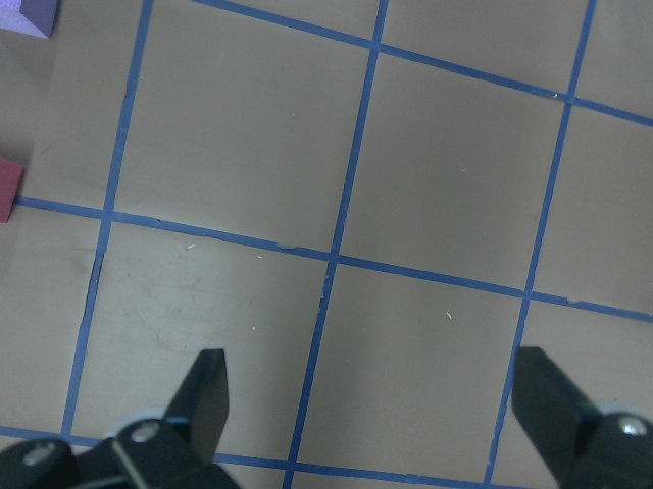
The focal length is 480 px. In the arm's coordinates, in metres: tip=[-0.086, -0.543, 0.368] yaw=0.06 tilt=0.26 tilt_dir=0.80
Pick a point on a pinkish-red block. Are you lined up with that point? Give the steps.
Pinkish-red block: pixel (8, 187)
Going straight down, the gripper lands at: (290, 267)
Offset right in the picture ≈ -0.268 m
Offset up in the picture ≈ 0.084 m
Picture right, in the arm's axes = (cos(yaw), sin(yaw)) = (cos(0.06), sin(0.06)) = (0.998, 0.060)
Picture up, in the arm's axes = (-sin(yaw), cos(yaw)) = (-0.060, 0.998)
Move = offset right · picture right + offset up · picture up = -0.268 · (0.998, 0.060) + 0.084 · (-0.060, 0.998) = (-0.273, 0.068) m
Goal = tip + move = (-0.086, -0.543) + (-0.273, 0.068) = (-0.359, -0.475) m
Distance to move = √((-0.273)² + 0.068²) = 0.281 m
Lined up (within 0.02 m)? 0.281 ≥ 0.02, so no
